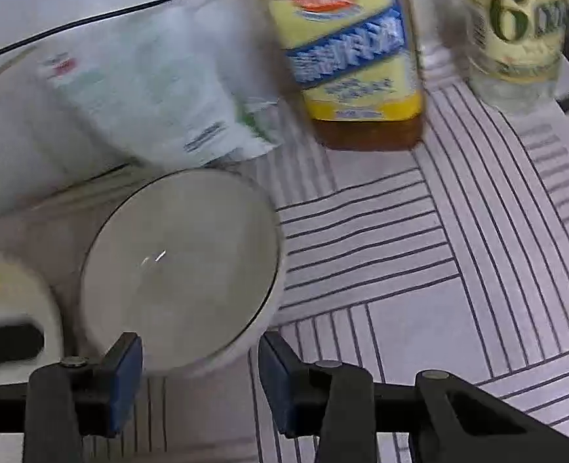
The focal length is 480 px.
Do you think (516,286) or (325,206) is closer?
(516,286)

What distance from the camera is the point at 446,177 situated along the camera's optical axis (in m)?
0.298

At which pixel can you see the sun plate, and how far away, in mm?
(2, 292), 313 mm

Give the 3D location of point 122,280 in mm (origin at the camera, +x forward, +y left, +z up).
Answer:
(280, 97, -30)

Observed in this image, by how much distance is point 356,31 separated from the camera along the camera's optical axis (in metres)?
0.237

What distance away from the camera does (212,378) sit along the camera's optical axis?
0.277 m

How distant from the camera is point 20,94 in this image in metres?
0.317

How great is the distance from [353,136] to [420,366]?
0.151m

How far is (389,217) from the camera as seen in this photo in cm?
29.7

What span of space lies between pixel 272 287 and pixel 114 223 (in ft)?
0.371

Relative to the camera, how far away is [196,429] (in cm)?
26.2

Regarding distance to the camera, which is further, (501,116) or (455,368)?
(501,116)

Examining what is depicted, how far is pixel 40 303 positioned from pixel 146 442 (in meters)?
0.111

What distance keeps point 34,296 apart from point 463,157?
29.5 centimetres

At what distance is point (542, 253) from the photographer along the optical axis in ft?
0.838

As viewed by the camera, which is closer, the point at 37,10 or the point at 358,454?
the point at 358,454

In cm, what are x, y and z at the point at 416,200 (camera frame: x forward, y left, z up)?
(29.7, -8.3, 1.9)

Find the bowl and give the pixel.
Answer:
(182,266)

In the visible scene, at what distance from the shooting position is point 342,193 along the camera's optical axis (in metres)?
0.316
